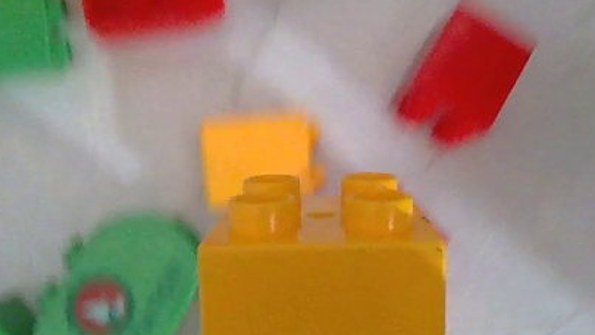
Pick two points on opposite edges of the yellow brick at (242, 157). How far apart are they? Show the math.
Physical size ~ 3.9 cm
Opposite edges: (203, 163), (311, 149)
Apparent size = sqrt((311 - 203)**2 + (163 - 149)**2) = 109 px
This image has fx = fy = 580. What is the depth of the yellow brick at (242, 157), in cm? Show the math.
Depth = focal length * physical size / apparent size = 580 * 3.9 / 109 = 20.8 cm
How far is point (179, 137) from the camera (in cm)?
21.9
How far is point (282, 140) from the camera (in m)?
0.21
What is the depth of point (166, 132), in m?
0.22
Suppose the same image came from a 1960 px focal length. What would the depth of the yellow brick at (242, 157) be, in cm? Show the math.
Depth = focal length * physical size / apparent size = 1960 * 3.9 / 109 = 70.1 cm
